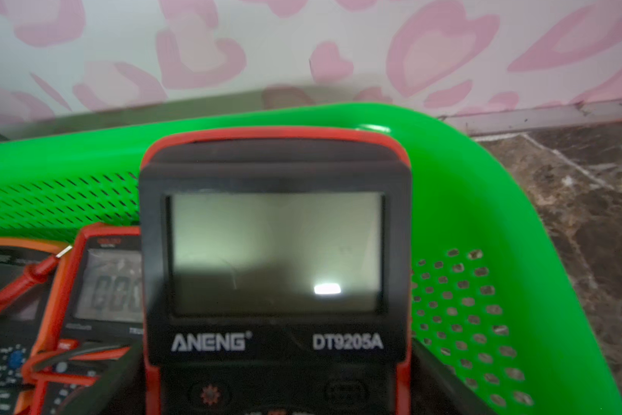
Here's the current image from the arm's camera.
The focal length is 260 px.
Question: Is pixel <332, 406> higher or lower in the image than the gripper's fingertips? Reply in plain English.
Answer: Pixel <332, 406> is lower in the image.

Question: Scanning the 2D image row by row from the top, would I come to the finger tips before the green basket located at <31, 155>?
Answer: No.

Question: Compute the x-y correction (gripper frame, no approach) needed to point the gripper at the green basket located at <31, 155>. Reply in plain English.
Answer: You'd move 13.1cm to the left and 5.0cm up.

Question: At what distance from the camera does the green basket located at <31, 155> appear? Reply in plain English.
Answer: Its depth is about 13.6cm.

